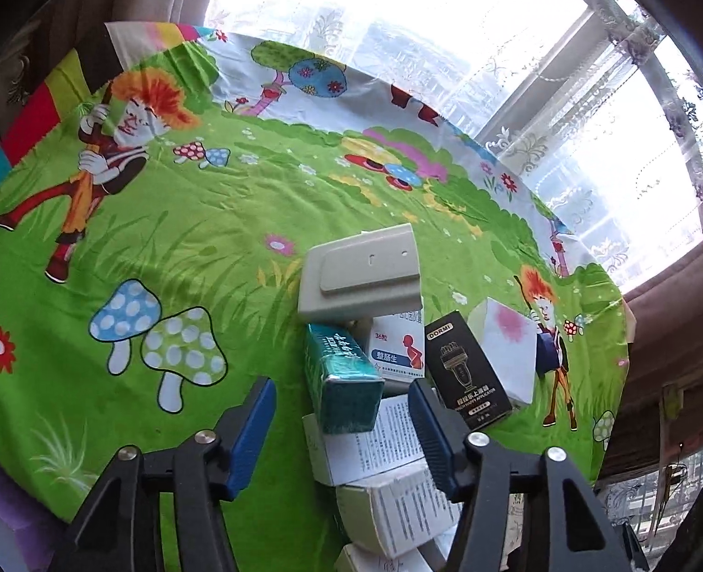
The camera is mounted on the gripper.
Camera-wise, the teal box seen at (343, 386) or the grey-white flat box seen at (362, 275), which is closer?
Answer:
The teal box
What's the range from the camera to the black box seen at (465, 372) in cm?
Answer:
16.6 cm
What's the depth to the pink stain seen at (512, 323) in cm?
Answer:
23.2 cm
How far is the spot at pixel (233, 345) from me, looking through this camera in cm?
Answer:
16.6 cm
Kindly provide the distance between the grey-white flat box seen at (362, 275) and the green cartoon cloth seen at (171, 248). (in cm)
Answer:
14.2 cm
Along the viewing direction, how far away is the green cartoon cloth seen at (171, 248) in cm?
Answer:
17.9 cm
